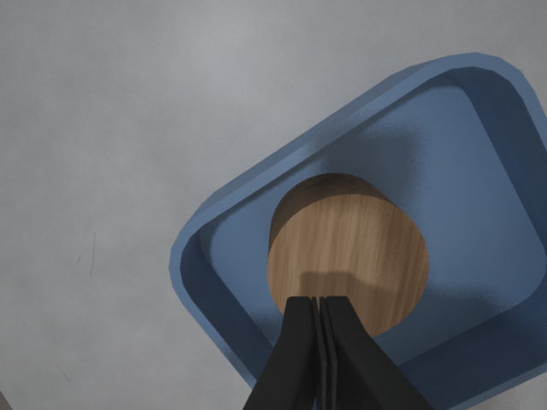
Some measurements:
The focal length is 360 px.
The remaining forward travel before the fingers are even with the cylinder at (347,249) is 1.2 in.
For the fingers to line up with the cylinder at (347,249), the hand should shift 0.6 in to the right.
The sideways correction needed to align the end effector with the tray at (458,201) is 3.0 in to the right.
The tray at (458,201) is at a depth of 7.1 in.
